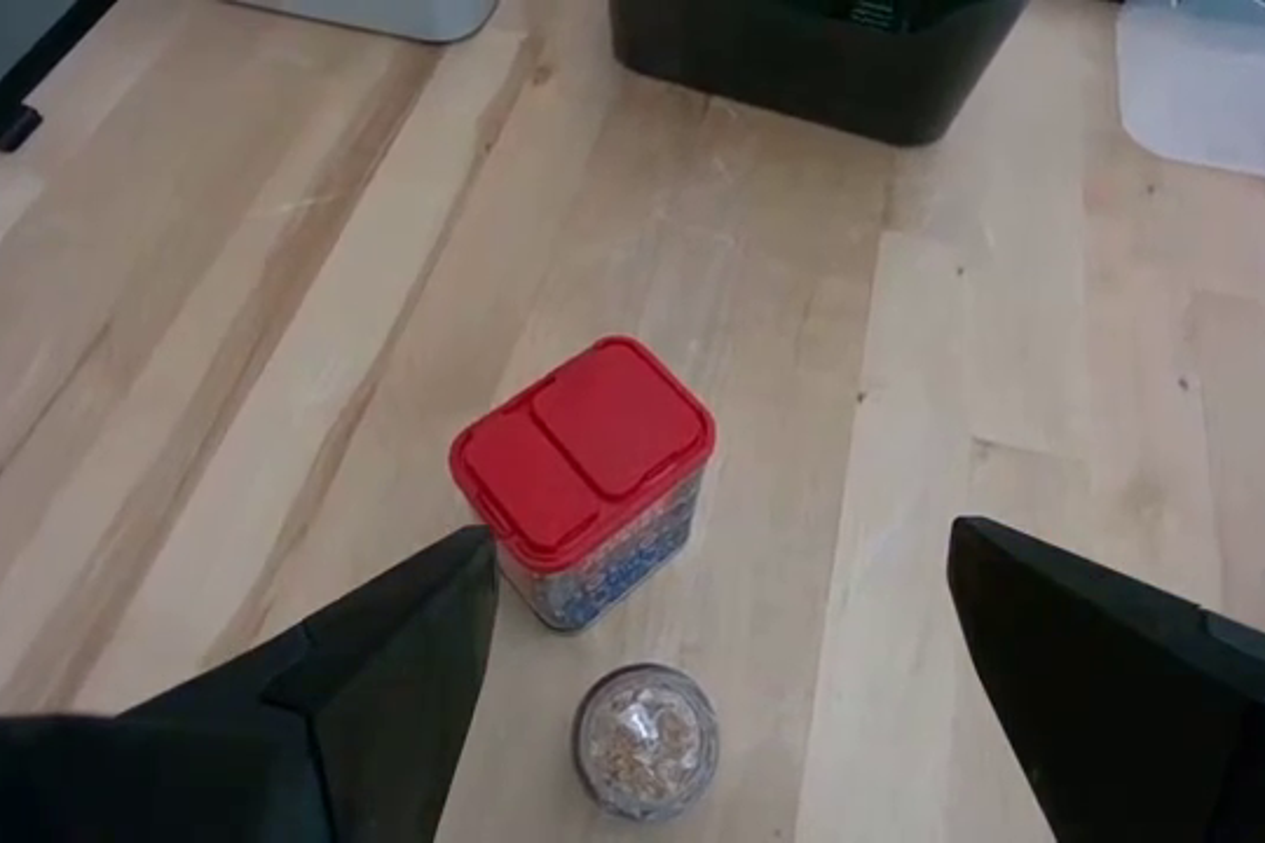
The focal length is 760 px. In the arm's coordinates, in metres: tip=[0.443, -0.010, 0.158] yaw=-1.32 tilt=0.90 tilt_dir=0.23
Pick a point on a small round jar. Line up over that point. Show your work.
Small round jar: pixel (650, 738)
Spot straight below the gripper: (670, 699)
Gap right in the image: about -0.006 m
Gap up in the image: about -0.010 m
Image right, in the arm's axes = (cos(yaw), sin(yaw)) = (cos(-1.32), sin(-1.32)) = (0.248, -0.969)
Image up, in the arm's axes = (-sin(yaw), cos(yaw)) = (0.969, 0.248)
Move = gap right * image right + gap up * image up = -0.006 * (0.248, -0.969) + (-0.010) * (0.969, 0.248) = (-0.011, 0.003) m
New position = tip + move = (0.443, -0.010) + (-0.011, 0.003) = (0.432, -0.007) m
Distance to move = sqrt((-0.011)^2 + 0.003^2) = 0.011 m
Lined up already (within 0.02 m)? 0.011 < 0.02, so yes
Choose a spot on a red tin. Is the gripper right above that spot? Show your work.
Red tin: pixel (584, 478)
Spot straight below the gripper: (670, 699)
Gap right in the image: about -0.023 m
Gap up in the image: about 0.049 m
Image right, in the arm's axes = (cos(yaw), sin(yaw)) = (cos(-1.32), sin(-1.32)) = (0.248, -0.969)
Image up, in the arm's axes = (-sin(yaw), cos(yaw)) = (0.969, 0.248)
Move = gap right * image right + gap up * image up = -0.023 * (0.248, -0.969) + 0.049 * (0.969, 0.248) = (0.042, 0.034) m
New position = tip + move = (0.443, -0.010) + (0.042, 0.034) = (0.485, 0.024) m
Distance to move = sqrt(0.042^2 + 0.034^2) = 0.054 m
Lined up (within 0.02 m)? 0.054 >= 0.02, so no
